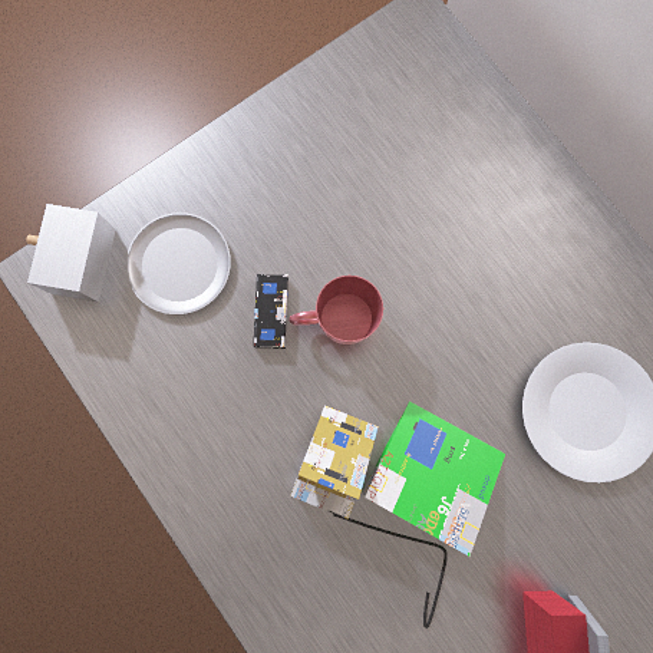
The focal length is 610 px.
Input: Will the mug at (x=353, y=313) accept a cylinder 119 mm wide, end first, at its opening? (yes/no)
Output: No
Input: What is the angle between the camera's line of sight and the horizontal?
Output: Approx. 81°
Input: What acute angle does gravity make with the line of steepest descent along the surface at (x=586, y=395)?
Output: Approx. 90°
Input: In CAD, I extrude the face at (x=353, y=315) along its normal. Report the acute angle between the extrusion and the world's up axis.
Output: Approx. 0°
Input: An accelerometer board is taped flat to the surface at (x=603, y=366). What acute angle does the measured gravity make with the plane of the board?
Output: Approx. 69°
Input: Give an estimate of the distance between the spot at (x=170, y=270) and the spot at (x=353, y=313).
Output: Approx. 263 mm
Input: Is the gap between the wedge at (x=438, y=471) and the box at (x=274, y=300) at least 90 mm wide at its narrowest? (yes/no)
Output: Yes
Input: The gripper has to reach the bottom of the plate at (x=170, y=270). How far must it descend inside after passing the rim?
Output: Approx. 9 mm
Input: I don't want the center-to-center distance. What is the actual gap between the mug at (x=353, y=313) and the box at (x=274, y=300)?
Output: Approx. 14 mm
